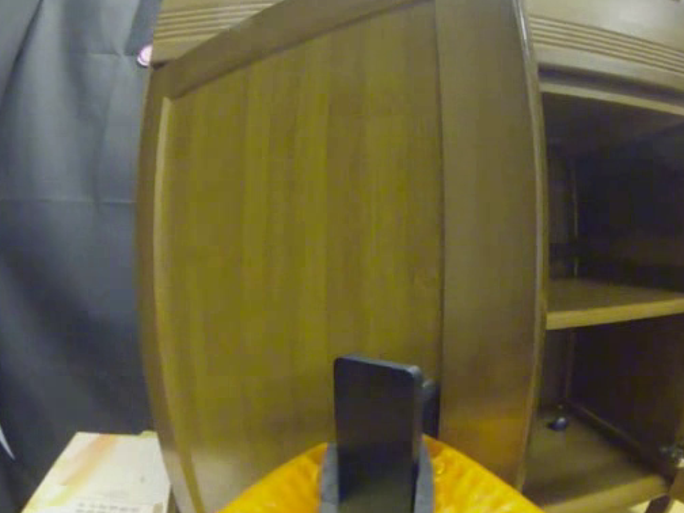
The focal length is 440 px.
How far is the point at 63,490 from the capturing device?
1.242 ft

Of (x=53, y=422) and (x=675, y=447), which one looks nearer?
(x=675, y=447)

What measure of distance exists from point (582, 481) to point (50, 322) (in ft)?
3.29

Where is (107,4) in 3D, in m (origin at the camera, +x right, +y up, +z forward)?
(-0.625, 0.728, 0.820)

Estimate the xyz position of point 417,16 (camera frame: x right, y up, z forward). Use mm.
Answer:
(31, 118, 159)

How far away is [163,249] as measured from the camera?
1.002 ft

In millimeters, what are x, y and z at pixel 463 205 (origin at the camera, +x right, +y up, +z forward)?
(45, 21, 156)

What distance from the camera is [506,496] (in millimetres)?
95

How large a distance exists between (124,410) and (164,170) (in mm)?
762

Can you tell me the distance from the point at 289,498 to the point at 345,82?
186mm

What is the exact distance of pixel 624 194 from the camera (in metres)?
0.54

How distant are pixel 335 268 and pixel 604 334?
0.63m

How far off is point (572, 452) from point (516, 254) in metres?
0.61

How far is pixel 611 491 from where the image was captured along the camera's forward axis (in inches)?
16.03

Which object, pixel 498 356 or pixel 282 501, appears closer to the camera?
pixel 282 501

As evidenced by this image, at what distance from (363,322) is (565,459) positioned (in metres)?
0.57

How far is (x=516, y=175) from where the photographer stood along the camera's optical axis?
5.61 inches

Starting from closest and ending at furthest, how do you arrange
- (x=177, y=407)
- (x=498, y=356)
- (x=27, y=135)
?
(x=498, y=356)
(x=177, y=407)
(x=27, y=135)

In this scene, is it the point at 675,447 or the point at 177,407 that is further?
the point at 675,447

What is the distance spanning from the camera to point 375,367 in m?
0.13

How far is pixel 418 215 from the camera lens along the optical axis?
16.7 centimetres

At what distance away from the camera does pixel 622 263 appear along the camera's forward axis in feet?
1.81

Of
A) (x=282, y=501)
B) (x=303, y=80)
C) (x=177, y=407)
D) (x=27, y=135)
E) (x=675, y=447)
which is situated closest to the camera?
(x=282, y=501)
